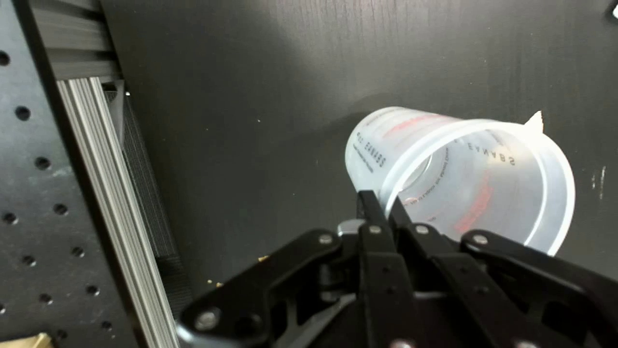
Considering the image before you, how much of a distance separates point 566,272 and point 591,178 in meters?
0.295

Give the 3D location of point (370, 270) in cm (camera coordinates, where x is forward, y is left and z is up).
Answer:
(9.7, -1.6, -2.6)

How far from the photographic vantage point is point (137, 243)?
0.717 ft

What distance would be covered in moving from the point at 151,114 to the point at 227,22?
0.288 feet

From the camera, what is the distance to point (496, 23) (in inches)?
10.77

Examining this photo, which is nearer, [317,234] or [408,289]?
[408,289]

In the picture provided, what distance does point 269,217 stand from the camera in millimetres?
302

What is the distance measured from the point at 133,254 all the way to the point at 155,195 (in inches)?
3.20

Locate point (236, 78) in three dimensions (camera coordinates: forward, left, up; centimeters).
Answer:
(26.3, 5.6, 7.2)

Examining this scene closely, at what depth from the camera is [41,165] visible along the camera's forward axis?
0.544 feet

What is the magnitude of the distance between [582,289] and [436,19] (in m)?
0.227

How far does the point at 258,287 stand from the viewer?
0.096m

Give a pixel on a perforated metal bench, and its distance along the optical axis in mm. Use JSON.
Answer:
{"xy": [49, 183], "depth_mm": 167}

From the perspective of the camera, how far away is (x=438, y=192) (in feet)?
0.835

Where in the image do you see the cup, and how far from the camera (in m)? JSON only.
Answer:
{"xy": [483, 194], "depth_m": 0.215}

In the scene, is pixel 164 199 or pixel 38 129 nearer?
pixel 38 129

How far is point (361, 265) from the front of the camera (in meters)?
0.104

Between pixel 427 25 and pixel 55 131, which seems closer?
pixel 55 131

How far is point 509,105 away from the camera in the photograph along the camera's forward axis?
29.6cm
